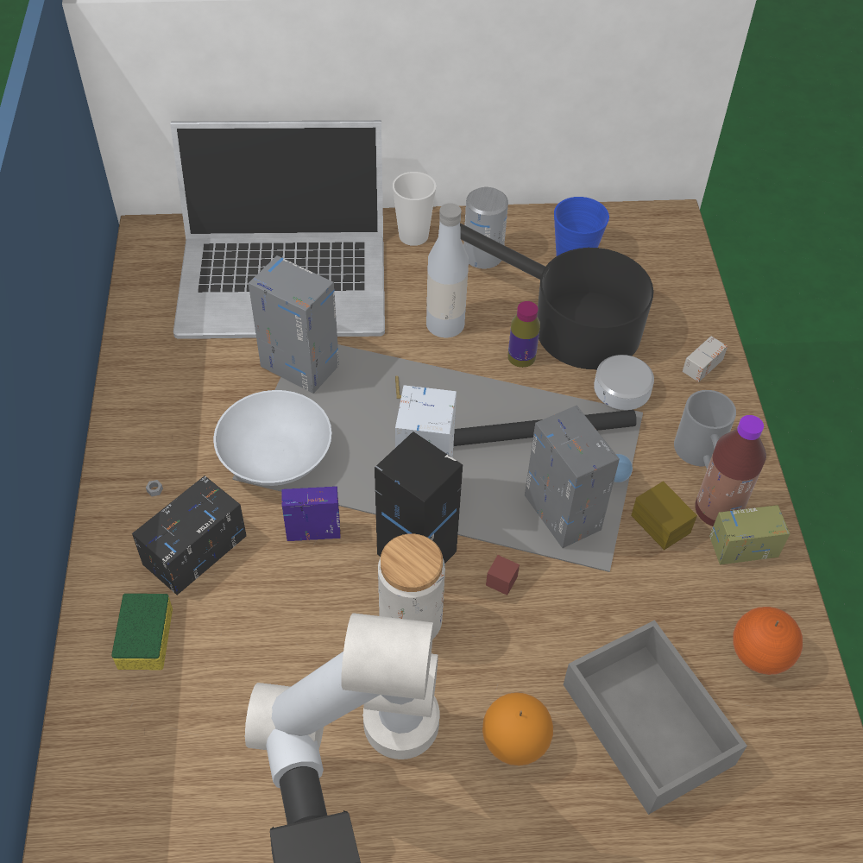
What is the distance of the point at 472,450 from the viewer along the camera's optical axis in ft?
5.30

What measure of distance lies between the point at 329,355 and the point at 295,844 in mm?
762

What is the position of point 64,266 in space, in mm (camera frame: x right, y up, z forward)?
(-506, 228, 1559)

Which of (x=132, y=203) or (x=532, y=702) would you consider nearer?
(x=532, y=702)

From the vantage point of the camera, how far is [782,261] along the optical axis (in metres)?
3.22

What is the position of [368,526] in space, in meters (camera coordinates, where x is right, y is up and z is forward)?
(-0.086, -0.130, 1.537)

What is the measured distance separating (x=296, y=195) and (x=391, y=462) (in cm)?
65.0

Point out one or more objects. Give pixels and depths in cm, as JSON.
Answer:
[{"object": "box", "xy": [190, 534], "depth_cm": 143.2}, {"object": "can", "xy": [623, 382], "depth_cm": 165.6}]

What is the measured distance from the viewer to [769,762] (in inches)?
52.94

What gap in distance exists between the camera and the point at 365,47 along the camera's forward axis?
169.0 centimetres

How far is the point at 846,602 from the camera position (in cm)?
254.5

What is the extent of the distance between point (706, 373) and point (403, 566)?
64.1 centimetres

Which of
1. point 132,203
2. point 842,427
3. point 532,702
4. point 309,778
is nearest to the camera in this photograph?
point 309,778

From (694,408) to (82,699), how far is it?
906mm

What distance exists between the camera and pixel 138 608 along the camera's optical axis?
1.41 metres

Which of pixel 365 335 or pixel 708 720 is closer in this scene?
pixel 708 720

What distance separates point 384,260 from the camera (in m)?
1.86

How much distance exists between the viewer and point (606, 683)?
4.590 ft
